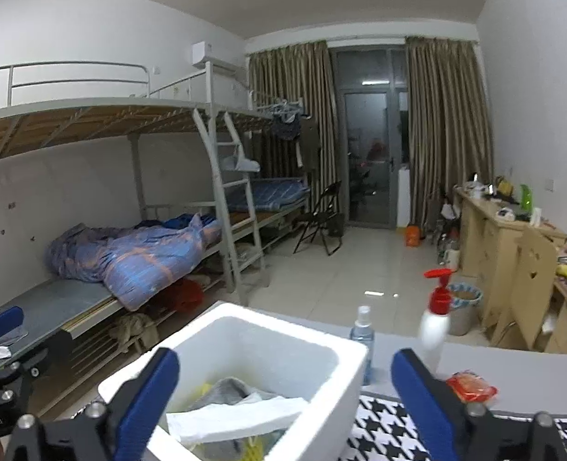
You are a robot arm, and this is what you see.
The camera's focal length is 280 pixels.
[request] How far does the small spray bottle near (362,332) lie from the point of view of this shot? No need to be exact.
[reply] roughly 0.4m
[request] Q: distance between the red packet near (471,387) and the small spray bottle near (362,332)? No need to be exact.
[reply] roughly 0.2m
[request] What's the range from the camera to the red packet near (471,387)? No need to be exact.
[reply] roughly 0.3m
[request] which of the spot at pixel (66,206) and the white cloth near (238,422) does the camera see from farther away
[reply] the spot at pixel (66,206)
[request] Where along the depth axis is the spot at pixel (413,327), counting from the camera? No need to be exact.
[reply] roughly 1.6m
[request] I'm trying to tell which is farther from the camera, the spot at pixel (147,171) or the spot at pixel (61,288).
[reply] the spot at pixel (147,171)
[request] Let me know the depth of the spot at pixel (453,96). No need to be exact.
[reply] roughly 2.8m
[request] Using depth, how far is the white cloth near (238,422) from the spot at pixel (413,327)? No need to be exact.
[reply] roughly 1.8m
